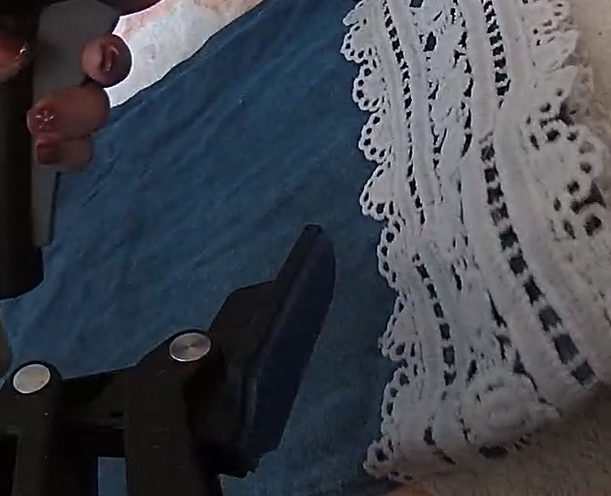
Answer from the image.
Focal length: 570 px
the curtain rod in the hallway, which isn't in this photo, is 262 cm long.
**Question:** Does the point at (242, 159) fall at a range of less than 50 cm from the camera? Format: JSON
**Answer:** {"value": true}

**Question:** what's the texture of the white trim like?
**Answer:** openwork lace with scalloped edges

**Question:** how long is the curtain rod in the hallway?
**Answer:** the curtain rod in the hallway is 262 cm long.

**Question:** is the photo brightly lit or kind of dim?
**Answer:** it's kind of dim overall, with a brighter patch near the top left.

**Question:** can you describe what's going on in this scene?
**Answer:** a piece of blue fabric with a wide white trim is laid out on a pale surface. a black gripper reaches in from the lower left, and some fingertips show at the upper left holding something dark.

